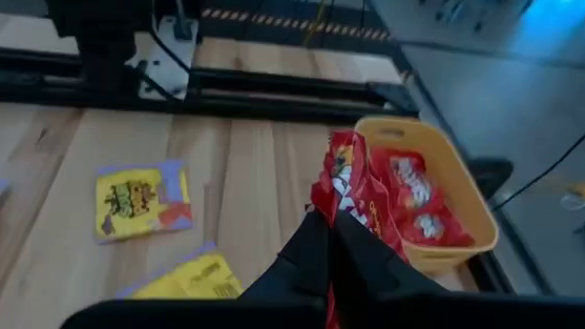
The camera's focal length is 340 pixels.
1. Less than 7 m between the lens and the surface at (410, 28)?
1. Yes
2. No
1. Yes
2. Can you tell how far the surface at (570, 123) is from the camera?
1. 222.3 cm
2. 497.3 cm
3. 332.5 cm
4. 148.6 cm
1. 222.3 cm
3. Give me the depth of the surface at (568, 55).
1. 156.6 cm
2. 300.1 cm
2. 300.1 cm
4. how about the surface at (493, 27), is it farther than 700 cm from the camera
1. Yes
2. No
2. No
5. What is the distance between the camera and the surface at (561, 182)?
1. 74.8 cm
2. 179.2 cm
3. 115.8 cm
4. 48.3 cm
2. 179.2 cm
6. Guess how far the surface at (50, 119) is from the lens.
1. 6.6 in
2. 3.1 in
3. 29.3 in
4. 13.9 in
4. 13.9 in
